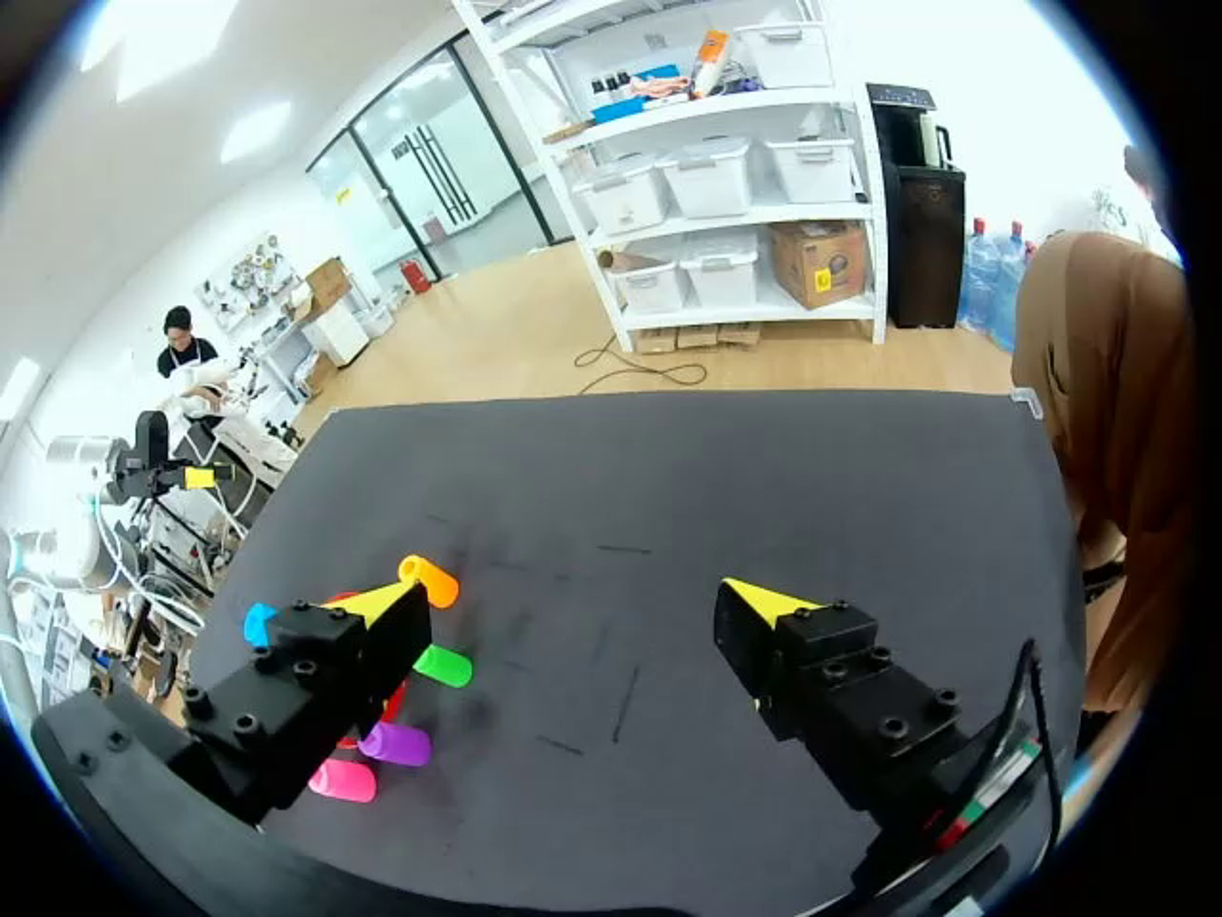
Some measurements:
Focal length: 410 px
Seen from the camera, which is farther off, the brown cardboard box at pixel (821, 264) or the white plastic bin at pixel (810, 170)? the brown cardboard box
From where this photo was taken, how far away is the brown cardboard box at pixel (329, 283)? 2927 mm
